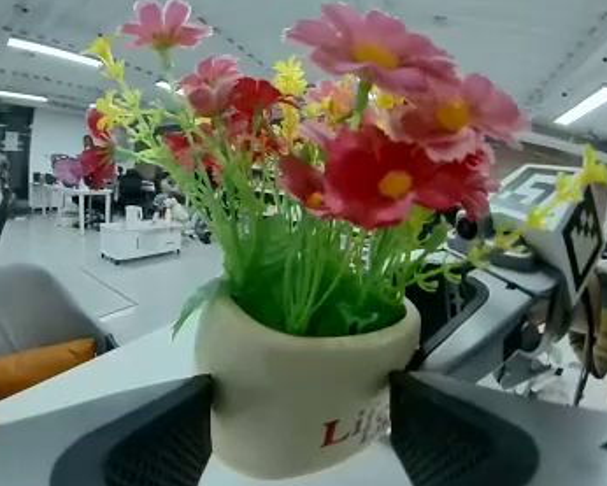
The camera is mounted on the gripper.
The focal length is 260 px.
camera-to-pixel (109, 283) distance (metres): 2.18
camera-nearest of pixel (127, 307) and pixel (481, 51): pixel (127, 307)
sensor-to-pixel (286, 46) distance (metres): 3.08
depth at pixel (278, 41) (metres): 2.96
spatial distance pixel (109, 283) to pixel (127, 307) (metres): 0.53
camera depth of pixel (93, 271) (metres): 2.32
